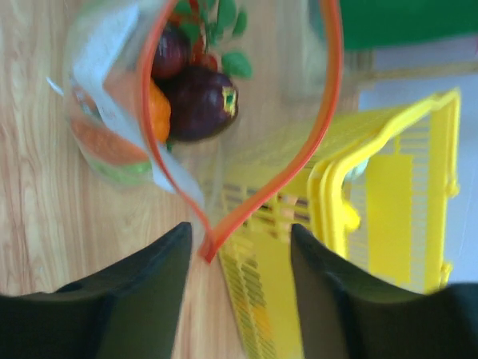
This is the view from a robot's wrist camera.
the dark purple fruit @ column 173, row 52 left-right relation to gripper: left
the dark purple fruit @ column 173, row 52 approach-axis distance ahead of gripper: 16cm
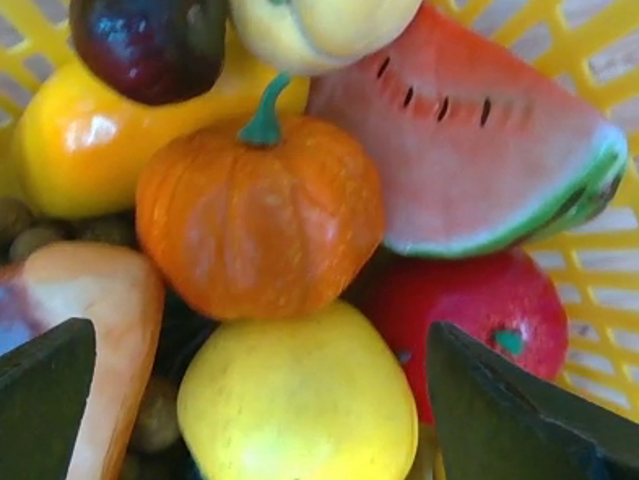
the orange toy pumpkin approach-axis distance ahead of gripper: 4cm
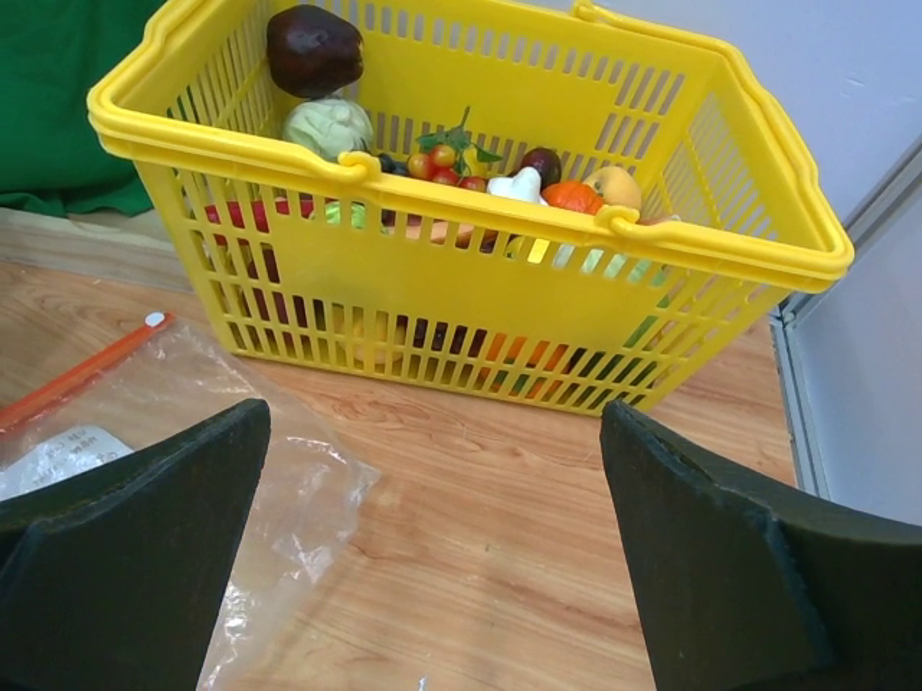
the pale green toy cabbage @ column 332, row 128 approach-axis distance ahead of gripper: 40cm
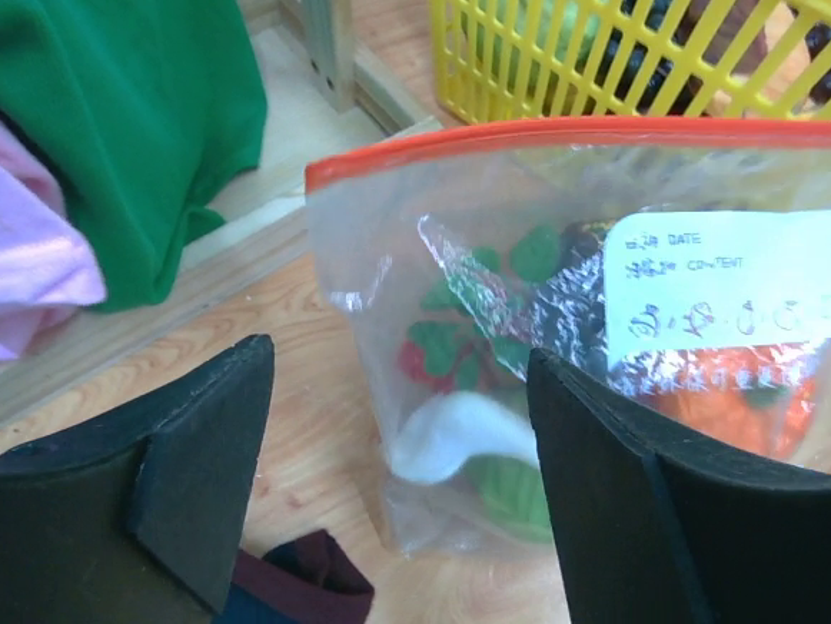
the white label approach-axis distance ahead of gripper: 6cm
